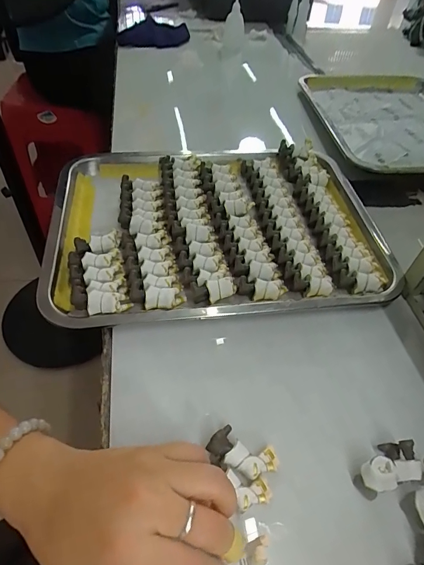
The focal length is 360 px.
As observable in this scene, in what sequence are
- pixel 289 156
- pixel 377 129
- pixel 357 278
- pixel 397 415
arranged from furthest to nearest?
pixel 377 129 → pixel 289 156 → pixel 357 278 → pixel 397 415

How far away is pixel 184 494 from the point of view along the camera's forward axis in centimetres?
19.4

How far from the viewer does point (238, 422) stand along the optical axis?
27.8cm

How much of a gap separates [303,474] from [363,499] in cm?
4.2

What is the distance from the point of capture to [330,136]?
0.53 meters

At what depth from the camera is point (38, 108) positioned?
119.5cm

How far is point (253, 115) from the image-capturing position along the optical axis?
107.8cm

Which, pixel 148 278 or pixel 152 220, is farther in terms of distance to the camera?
pixel 152 220

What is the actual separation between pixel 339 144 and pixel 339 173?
2.33 inches

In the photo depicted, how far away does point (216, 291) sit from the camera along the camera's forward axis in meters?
0.33

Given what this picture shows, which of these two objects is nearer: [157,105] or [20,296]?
[157,105]

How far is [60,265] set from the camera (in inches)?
13.91

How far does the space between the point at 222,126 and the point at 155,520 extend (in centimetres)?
108.8

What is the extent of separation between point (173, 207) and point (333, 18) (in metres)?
1.09

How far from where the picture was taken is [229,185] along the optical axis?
42.9 cm

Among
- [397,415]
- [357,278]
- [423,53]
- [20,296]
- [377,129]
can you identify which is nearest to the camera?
[397,415]

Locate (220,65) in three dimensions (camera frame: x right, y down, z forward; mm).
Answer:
(20, -511, 857)

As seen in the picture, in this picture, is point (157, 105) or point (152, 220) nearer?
point (152, 220)

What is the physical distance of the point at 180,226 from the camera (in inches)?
14.88

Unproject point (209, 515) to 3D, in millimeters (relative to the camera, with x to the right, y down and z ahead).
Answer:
(-1, 121, 189)

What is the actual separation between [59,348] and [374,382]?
125.0 centimetres

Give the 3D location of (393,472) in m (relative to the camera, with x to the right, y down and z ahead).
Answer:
(0.121, 0.127, 0.242)

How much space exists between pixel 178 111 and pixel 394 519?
105.4 centimetres
